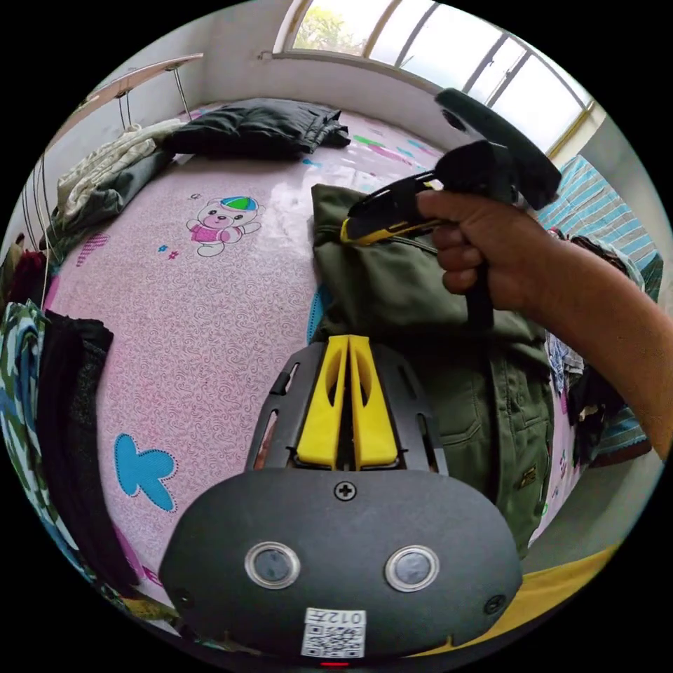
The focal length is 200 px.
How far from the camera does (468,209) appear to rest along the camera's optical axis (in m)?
0.095

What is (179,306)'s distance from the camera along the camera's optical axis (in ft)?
0.566

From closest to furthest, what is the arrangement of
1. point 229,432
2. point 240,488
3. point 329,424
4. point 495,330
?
1. point 240,488
2. point 329,424
3. point 229,432
4. point 495,330

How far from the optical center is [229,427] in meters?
0.155

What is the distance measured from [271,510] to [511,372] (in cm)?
34.7

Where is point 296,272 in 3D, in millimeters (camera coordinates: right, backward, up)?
(-50, -222, 83)

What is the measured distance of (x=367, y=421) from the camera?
0.073m

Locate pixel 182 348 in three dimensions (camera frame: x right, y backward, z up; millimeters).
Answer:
(-158, -162, -7)

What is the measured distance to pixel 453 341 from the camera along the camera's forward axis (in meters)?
0.226

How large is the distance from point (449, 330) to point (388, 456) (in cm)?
16.5

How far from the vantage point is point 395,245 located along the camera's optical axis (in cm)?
22.0

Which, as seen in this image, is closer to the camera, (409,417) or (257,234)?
(409,417)

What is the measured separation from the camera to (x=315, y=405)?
0.079 m

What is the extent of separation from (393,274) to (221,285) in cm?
19.1

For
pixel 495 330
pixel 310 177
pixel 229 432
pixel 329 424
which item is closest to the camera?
pixel 329 424

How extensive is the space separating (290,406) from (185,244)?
271 millimetres

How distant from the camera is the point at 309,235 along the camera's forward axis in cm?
24.7

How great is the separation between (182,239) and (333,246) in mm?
212

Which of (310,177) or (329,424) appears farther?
(310,177)

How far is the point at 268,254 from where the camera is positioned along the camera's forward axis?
8.69 inches

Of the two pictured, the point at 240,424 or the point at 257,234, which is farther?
the point at 257,234

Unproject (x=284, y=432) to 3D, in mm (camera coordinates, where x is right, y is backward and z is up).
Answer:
(-20, -68, -34)

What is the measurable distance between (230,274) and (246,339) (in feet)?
0.275
